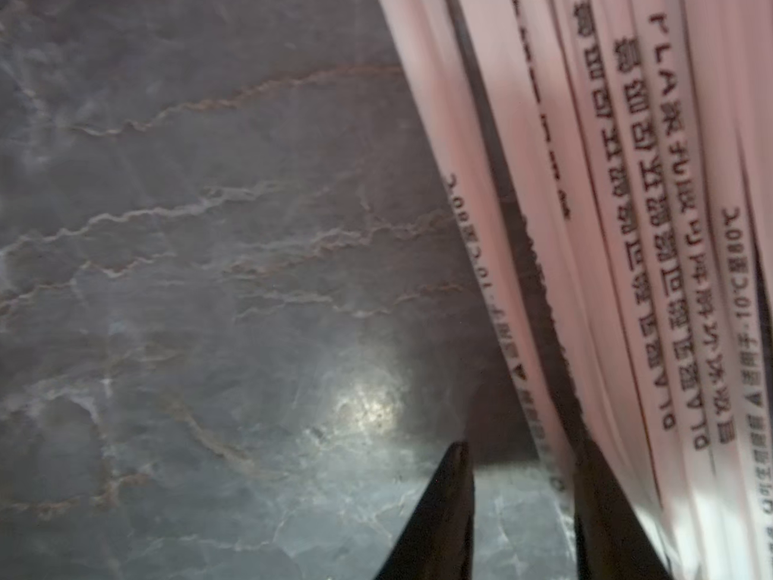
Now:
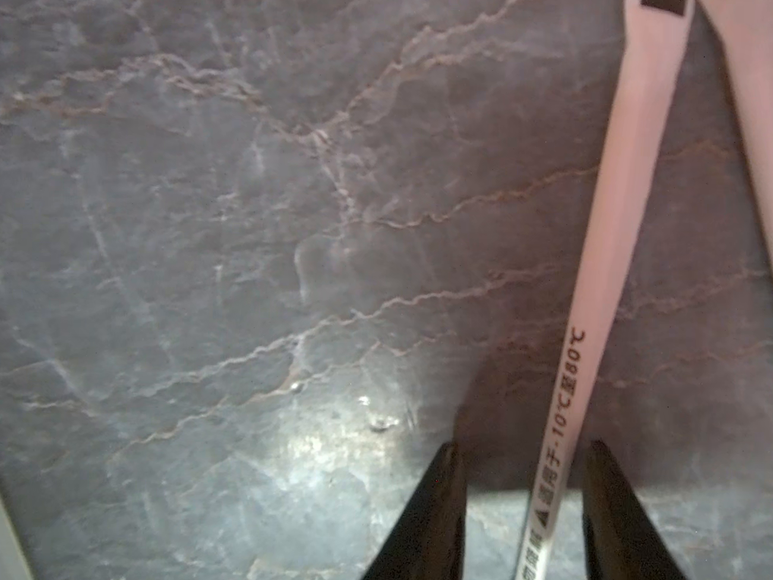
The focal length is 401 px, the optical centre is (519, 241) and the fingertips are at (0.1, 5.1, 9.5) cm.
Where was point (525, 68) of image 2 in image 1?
out of view
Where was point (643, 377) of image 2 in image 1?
[384, 307]
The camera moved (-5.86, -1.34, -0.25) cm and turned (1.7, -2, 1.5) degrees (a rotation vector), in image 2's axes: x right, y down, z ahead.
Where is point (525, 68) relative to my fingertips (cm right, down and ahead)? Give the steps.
In image 1: out of view, so can't triangulate
Depth ≈ 8.5 cm
Right of the camera ≈ 0.1 cm
Down from the camera ≈ -3.4 cm
From the fingertips = (right, down, depth) - fingertips = (0.1, -3.4, 8.5) - (0.1, 5.1, 9.5) = (0.0, -8.5, -1.0) cm
Between the fingers? no
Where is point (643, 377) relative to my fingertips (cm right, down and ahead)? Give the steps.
In image 1: (384, 307)
Lens distortion: small
Corrected for the turn = (384, 307) rotated by (-1.7, 2, -1.5) degrees = (401, 322)
Disparity in x = 401 - 643 = -242 px
Pixels from centre = 401 - 519 = -118 px
Depth = (focal length × move right - pixels from centre × move ahead) / disparity = (401 × (-5.86) - (-118) × (-0.25)) / (-242) = (-2349.86 - 29.5) / (-242) = -2379.36 / (-242) = 9.8 cm
Right of the camera ≈ 3.0 cm
Down from the camera ≈ 3.1 cm
From the fingertips = (right, down, depth) - fingertips = (3.0, 3.1, 9.8) - (0.1, 5.1, 9.5) = (2.9, -2.0, 0.3) cm
Between the fingers? maybe
